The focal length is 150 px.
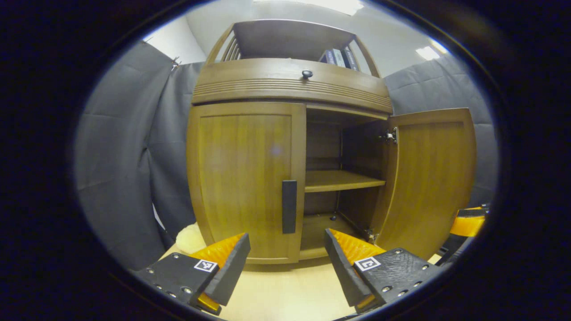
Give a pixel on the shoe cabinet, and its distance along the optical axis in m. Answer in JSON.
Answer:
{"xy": [290, 84], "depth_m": 0.304}

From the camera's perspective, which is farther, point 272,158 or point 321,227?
point 321,227

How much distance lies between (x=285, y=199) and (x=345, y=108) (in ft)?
0.994

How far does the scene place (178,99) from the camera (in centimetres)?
72.1

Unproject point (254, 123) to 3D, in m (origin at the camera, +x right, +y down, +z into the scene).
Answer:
(-0.069, -0.100, 0.303)

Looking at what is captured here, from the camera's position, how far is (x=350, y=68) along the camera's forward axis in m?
0.430

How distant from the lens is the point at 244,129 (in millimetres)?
302

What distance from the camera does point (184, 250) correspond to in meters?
0.360

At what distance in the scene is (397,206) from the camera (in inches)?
12.14

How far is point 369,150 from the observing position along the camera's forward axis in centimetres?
47.2

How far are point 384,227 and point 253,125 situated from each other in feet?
1.767

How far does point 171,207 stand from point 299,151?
0.973 m

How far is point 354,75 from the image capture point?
0.316m

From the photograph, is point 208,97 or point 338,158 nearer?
point 208,97

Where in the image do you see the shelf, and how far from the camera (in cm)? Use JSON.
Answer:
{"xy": [341, 180], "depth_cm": 42.2}

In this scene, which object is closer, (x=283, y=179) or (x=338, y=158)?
(x=283, y=179)

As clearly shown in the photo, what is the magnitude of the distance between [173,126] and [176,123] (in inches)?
1.48

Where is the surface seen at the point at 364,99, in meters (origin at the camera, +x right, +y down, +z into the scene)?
(0.226, -0.205, 0.322)

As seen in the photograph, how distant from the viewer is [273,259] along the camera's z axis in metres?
0.358
